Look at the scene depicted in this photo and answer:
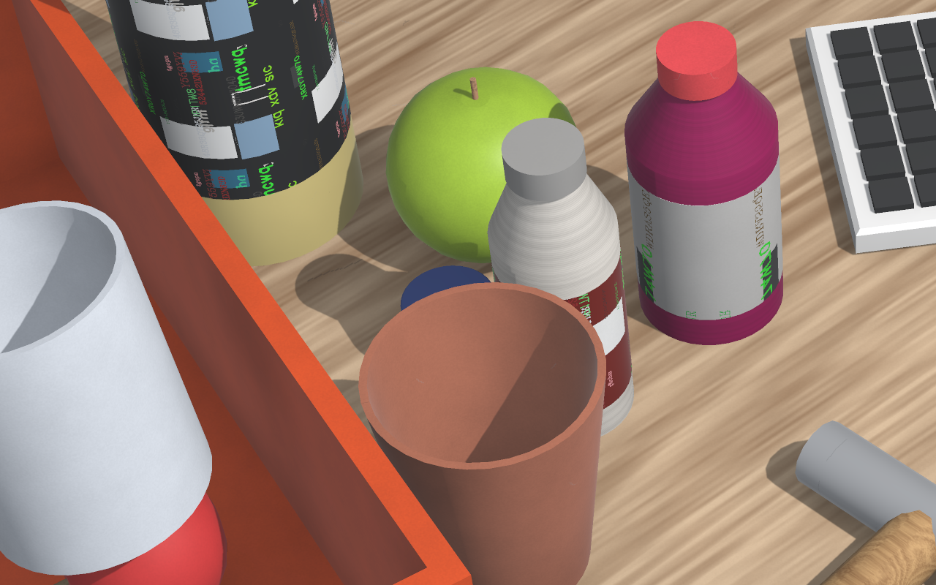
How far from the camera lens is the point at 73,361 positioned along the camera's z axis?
880mm

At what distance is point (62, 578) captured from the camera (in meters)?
1.021

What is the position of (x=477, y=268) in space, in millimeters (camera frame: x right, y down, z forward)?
(4, -10, 1114)

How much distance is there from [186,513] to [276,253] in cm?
20.8

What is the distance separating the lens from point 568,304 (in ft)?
3.132

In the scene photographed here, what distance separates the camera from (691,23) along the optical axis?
1.004 metres

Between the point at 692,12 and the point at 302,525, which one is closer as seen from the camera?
the point at 302,525

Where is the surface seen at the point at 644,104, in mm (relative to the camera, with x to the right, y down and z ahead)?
(67, -71, 1015)

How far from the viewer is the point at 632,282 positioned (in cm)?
109.9

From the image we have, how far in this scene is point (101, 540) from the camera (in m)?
0.924

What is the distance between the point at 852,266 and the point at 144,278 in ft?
0.965

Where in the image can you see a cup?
[492,406]

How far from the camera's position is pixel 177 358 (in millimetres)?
1093

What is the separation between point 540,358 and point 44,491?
0.623 feet

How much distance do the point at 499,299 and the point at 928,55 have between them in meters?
0.281

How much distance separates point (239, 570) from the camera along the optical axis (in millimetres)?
1014

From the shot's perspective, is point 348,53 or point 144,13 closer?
point 144,13

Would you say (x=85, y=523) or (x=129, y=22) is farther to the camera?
(x=129, y=22)
